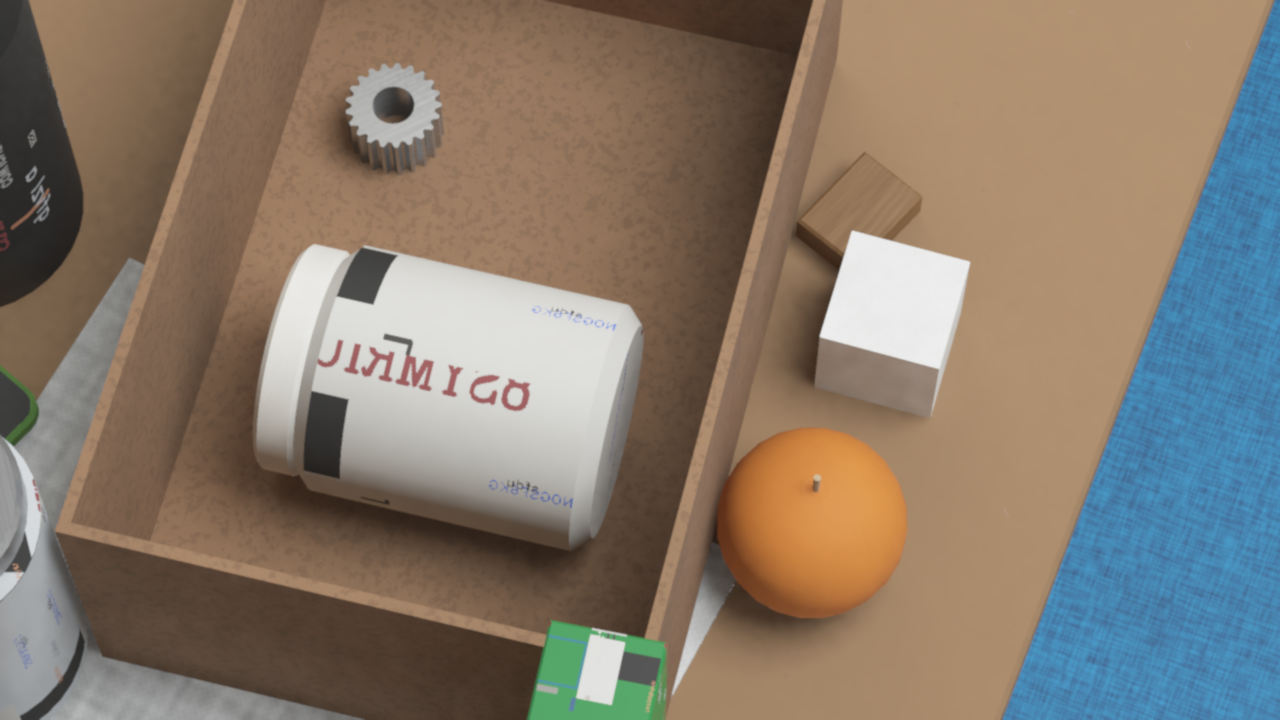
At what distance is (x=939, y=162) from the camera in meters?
1.42

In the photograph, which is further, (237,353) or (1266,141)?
(1266,141)

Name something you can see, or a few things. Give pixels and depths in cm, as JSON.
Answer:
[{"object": "block", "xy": [891, 324], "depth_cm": 134.1}, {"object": "gear", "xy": [389, 101], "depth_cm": 141.0}]

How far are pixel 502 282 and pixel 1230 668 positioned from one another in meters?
0.82

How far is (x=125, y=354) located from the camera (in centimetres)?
125.1

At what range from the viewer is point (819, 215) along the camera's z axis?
139.2cm

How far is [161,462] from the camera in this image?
4.392 ft

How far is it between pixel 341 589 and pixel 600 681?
0.12 meters

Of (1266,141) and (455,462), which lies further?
(1266,141)

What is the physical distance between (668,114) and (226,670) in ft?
0.91

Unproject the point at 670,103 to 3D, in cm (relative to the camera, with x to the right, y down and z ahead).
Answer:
(1.2, -9.7, 142.3)

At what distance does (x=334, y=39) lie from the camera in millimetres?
1434

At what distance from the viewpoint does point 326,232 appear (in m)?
1.40

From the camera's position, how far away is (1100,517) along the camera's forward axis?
6.756 feet

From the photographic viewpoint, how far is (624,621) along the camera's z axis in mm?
1336

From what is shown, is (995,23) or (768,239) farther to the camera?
(995,23)

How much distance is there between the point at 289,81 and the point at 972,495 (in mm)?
299

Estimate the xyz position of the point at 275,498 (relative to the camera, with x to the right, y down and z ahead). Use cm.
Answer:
(-13.2, 5.0, 135.6)
